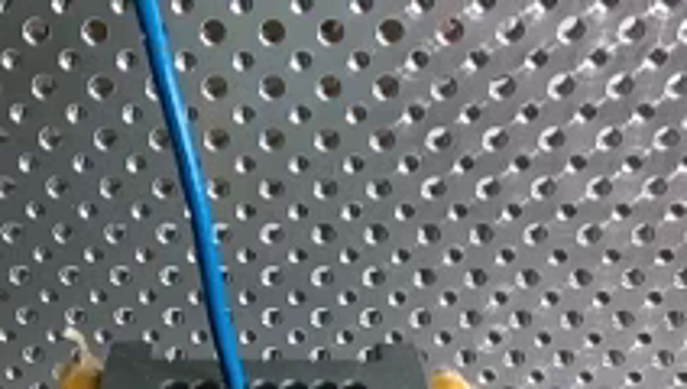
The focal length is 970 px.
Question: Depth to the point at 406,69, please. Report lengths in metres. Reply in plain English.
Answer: Looks like 0.334m.

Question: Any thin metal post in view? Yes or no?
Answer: no

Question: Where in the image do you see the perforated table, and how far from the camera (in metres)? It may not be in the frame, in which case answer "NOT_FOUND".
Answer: 614,82, 0.342m

